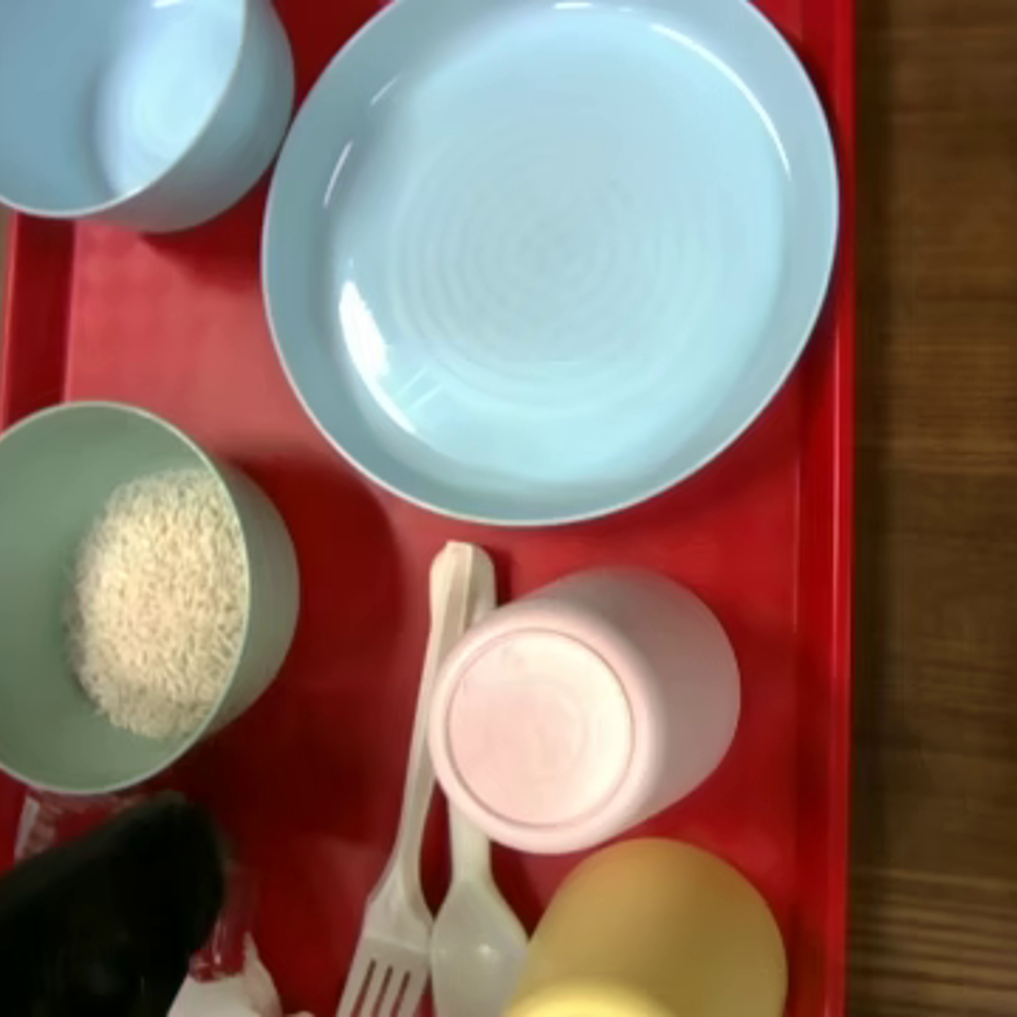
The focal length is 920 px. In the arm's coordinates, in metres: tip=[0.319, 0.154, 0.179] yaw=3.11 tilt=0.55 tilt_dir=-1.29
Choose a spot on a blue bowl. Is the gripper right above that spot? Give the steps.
Blue bowl: pixel (117, 100)
Where the gripper would land: (757, 678)
Offset right in the image: about -0.237 m
Offset up in the image: about 0.209 m
Image right, in the arm's axes = (cos(yaw), sin(yaw)) = (cos(3.11), sin(3.11)) = (-1.000, 0.032)
Image up, in the arm's axes = (-sin(yaw), cos(yaw)) = (-0.032, -1.000)
Move = offset right * image right + offset up * image up = -0.237 * (-1.000, 0.032) + 0.209 * (-0.032, -1.000) = (0.230, -0.217) m
New position = tip + move = (0.319, 0.154) + (0.230, -0.217) = (0.549, -0.063) m
Distance to move = sqrt(0.230^2 + (-0.217)^2) = 0.316 m
Lined up (within 0.02 m)? 0.316 >= 0.02, so no
